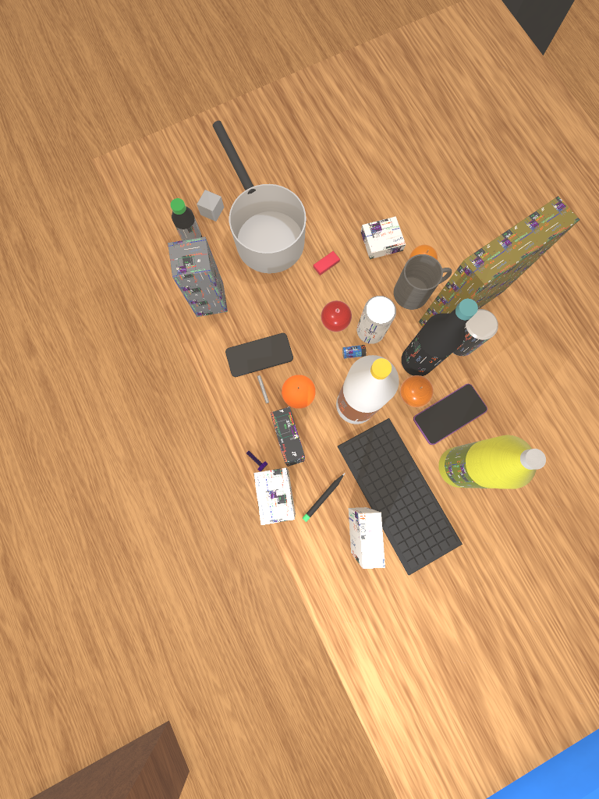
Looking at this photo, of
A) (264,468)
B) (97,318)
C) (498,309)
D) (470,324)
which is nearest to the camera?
(470,324)

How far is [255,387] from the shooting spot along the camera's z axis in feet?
3.184

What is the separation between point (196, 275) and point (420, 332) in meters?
0.444

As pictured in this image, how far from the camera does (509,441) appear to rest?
0.693 metres

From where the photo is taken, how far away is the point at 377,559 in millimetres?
736

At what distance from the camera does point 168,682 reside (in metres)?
1.586

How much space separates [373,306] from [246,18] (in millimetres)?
2199

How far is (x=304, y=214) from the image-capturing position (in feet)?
3.112

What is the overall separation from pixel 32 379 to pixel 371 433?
61.32 inches

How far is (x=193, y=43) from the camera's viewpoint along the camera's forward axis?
2139 millimetres

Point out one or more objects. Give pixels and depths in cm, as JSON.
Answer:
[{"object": "phone", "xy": [259, 354], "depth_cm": 97.7}]

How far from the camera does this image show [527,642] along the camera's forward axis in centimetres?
86.8

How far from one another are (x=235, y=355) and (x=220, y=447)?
84.9 cm

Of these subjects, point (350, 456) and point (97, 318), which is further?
point (97, 318)

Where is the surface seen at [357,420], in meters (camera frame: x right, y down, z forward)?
(0.123, 0.045, 0.908)

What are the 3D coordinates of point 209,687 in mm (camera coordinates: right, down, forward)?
(-331, 1060, 1582)

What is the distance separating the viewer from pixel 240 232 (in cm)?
104.1

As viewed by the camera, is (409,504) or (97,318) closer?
(409,504)
